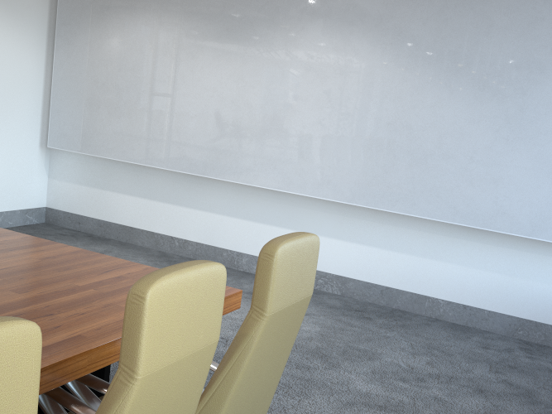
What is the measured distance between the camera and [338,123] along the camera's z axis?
727cm

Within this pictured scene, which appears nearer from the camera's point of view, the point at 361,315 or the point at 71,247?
the point at 71,247

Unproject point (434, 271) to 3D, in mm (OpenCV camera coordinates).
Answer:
(1539, 636, 7201)

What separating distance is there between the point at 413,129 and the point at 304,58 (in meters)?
1.31

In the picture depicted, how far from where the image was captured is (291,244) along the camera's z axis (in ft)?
8.73

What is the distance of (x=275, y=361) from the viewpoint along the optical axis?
2908 mm

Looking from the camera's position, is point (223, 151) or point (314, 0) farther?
point (223, 151)

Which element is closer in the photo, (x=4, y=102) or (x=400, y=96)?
(x=400, y=96)

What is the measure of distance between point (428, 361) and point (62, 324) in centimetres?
371

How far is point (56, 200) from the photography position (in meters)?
9.09

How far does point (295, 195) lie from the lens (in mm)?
7742

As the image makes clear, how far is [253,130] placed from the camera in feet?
25.1

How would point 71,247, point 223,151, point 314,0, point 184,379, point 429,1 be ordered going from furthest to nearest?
point 223,151, point 314,0, point 429,1, point 71,247, point 184,379

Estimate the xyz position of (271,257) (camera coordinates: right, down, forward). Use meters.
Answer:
(-0.01, 0.17, 2.55)

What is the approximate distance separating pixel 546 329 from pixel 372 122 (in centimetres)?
250

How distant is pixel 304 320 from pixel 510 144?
2394 mm

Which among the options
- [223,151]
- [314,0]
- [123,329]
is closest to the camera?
[123,329]

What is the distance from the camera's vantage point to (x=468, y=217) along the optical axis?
6819 millimetres

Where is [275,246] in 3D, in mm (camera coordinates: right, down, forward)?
(-3, 138, 2576)

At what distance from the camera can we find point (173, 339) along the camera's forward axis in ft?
6.49

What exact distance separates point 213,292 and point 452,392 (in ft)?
11.8

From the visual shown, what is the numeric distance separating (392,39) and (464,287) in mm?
2445

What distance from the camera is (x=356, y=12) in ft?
23.3
